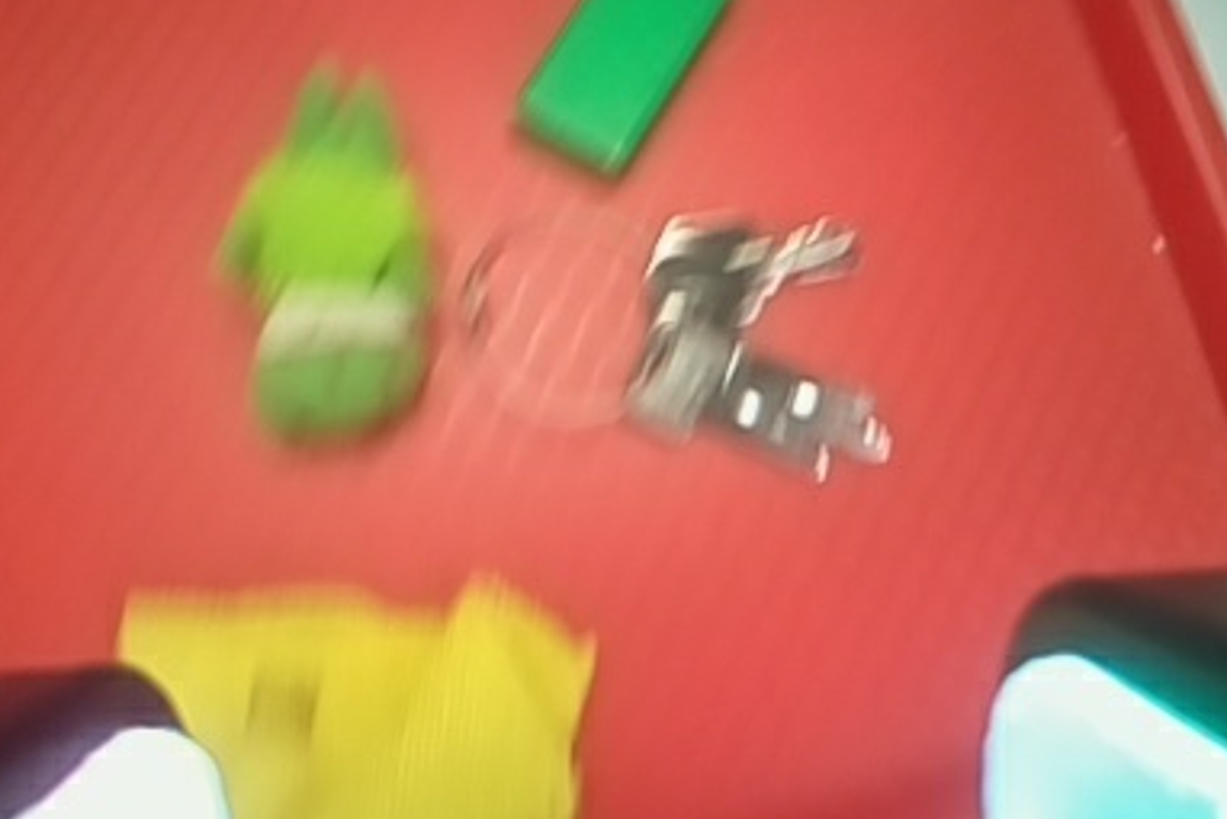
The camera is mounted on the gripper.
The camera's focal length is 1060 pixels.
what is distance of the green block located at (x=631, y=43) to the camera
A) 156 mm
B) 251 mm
B
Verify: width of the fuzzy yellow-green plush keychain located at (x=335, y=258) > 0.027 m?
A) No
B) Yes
B
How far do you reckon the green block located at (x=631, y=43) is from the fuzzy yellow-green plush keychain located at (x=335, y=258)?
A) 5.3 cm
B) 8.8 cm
B
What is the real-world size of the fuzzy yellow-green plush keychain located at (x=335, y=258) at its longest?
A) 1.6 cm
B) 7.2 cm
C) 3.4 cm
B
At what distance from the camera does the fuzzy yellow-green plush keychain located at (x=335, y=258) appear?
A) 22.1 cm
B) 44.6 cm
A
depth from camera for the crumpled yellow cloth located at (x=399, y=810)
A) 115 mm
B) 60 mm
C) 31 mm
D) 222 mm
D
